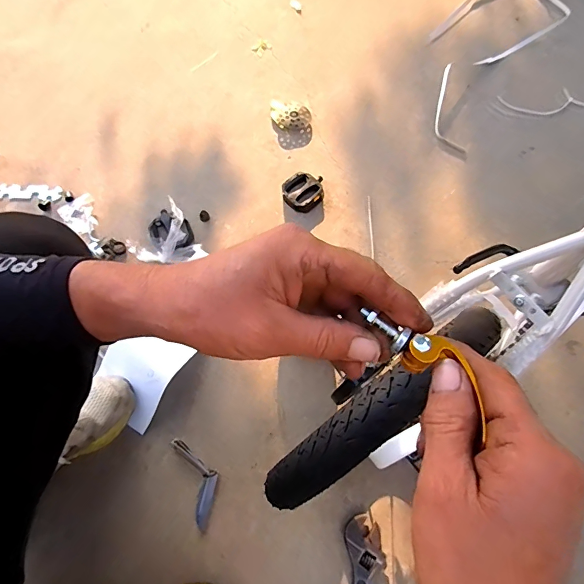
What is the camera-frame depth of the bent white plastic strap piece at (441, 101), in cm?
89.9
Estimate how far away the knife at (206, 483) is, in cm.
62.6
